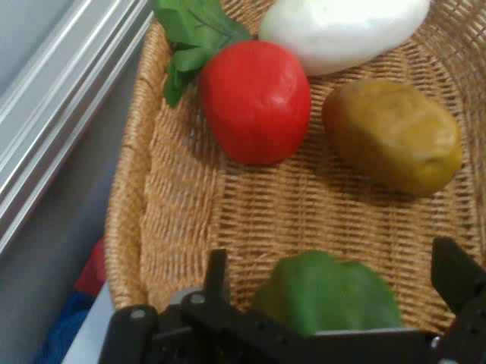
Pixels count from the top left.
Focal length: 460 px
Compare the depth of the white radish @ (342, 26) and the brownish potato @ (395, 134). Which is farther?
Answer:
The white radish
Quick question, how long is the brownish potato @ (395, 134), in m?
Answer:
0.088 metres
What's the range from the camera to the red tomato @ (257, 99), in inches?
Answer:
10.6 inches
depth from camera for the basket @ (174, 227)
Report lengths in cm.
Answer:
29.0 centimetres
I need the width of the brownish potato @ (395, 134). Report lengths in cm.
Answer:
5.7 centimetres
